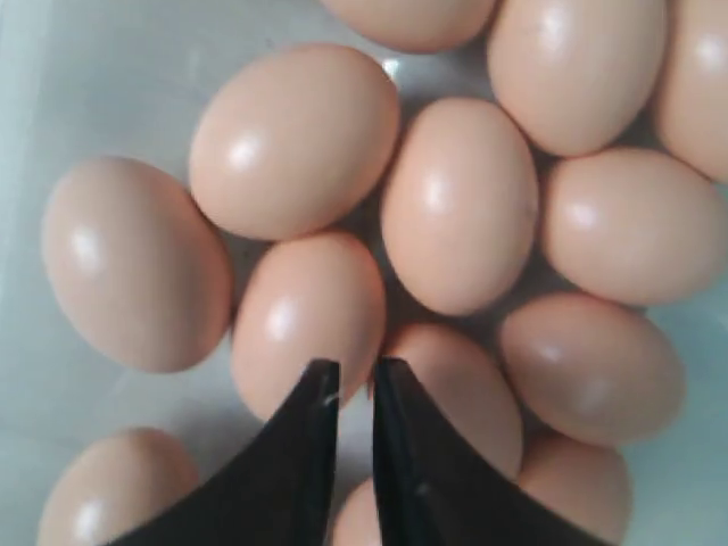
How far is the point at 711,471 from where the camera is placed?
21.8 centimetres

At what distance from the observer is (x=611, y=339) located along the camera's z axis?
0.155m

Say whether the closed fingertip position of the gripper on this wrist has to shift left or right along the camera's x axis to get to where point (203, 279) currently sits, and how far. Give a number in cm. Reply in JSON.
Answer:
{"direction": "left", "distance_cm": 4.1}

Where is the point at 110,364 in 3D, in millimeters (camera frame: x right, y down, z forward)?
(-86, 39, 193)

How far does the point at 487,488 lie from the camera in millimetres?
72

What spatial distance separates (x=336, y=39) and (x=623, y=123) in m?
0.085

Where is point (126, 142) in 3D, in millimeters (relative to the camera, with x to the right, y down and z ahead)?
(-73, -33, 175)

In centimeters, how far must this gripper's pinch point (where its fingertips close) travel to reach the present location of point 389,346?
4.8

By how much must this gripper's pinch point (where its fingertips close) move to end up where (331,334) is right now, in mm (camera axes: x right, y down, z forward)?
(-7, -10, 25)

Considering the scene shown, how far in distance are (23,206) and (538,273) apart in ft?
0.540

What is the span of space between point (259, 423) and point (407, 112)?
0.120 meters

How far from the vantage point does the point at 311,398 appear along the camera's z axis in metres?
0.096

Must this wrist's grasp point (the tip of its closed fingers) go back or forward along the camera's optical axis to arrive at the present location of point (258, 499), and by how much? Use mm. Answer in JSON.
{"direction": "back", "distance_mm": 53}

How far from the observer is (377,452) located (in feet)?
0.372

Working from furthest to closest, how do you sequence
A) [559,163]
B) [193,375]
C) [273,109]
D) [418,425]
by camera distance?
[193,375] > [559,163] > [273,109] > [418,425]

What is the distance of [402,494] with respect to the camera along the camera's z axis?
0.274 feet

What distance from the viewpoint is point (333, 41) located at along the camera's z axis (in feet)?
0.559

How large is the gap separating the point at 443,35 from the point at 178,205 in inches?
3.16

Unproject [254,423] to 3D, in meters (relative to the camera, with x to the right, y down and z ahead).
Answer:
(-0.039, 0.063, 0.202)

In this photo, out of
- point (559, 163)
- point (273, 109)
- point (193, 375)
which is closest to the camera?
point (273, 109)

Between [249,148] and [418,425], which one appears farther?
[249,148]

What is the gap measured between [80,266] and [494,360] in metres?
0.120

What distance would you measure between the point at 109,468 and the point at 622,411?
0.142 m

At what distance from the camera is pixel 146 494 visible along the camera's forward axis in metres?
0.155

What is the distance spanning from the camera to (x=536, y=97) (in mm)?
138

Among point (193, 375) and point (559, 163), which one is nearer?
point (559, 163)
